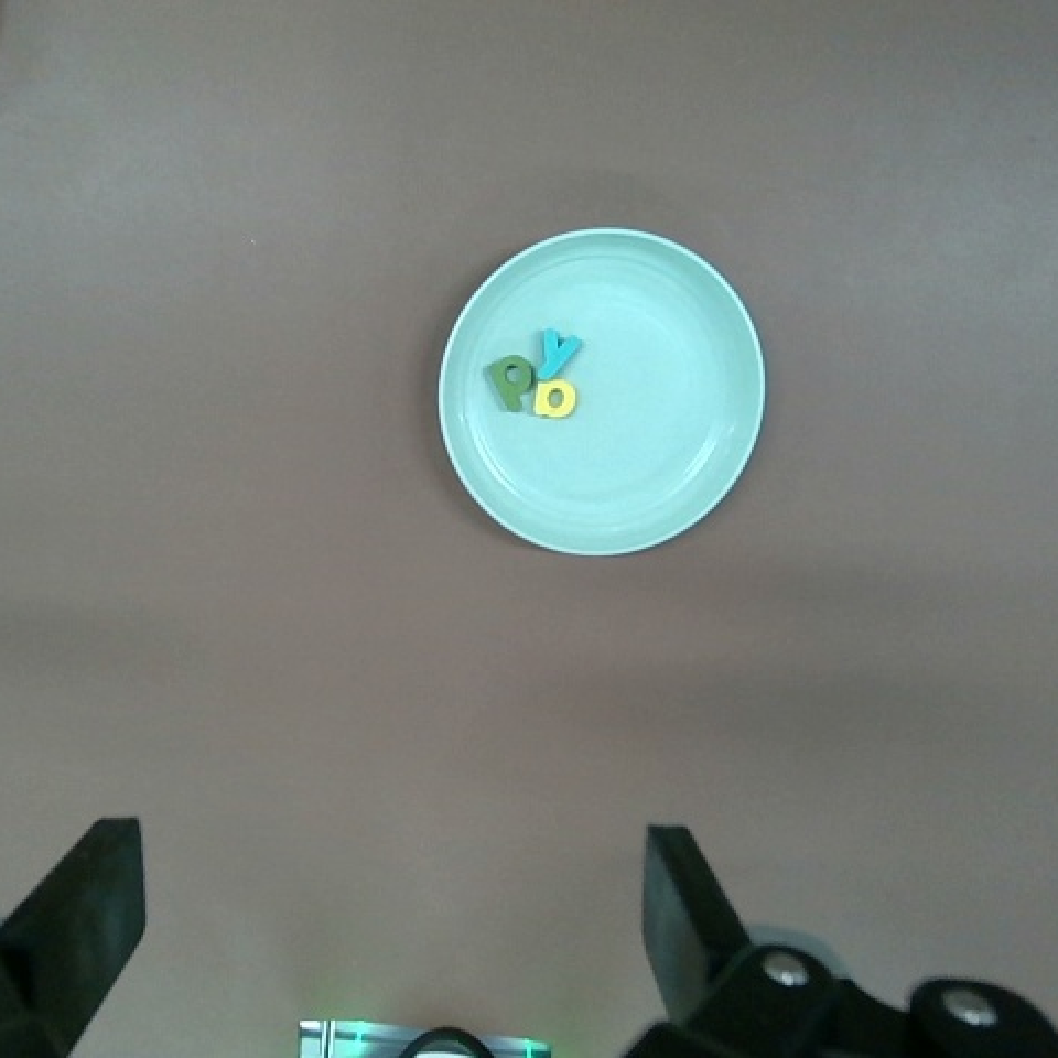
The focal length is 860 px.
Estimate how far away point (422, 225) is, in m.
0.52
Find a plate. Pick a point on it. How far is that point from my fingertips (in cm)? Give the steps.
Where the fingertips would meet: at (401, 843), depth ≈ 16.4 cm
Plate: at (616, 474), depth ≈ 55.2 cm
Ahead = object depth - fingertip depth = 55.2 - 16.4 = 38.8 cm
Right of the fingertips ≈ 11.3 cm
Down from the fingertips ≈ -9.7 cm
Total distance = sqrt(ahead^2 + right^2 + down^2) = sqrt(38.8^2 + 11.3^2 + (-9.7)^2) = 41.6 cm
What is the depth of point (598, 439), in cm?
54.7
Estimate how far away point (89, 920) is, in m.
0.13
